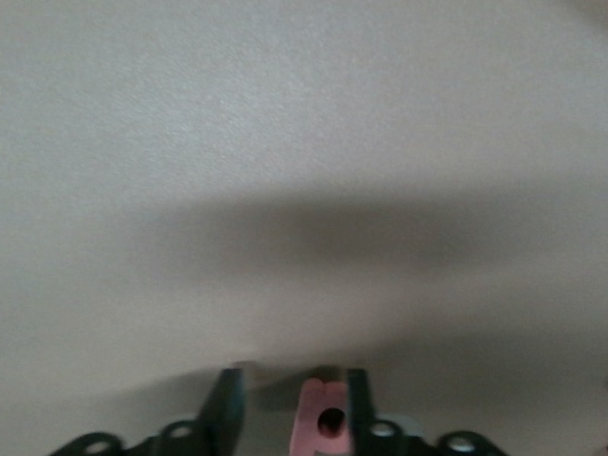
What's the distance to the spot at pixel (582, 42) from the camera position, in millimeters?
146mm

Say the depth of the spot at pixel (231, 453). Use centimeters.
14.5cm

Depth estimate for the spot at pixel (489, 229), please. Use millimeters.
155mm

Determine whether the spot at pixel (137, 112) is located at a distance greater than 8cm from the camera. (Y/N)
Y

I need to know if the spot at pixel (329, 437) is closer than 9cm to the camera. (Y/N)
N

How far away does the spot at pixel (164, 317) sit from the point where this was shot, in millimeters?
161mm

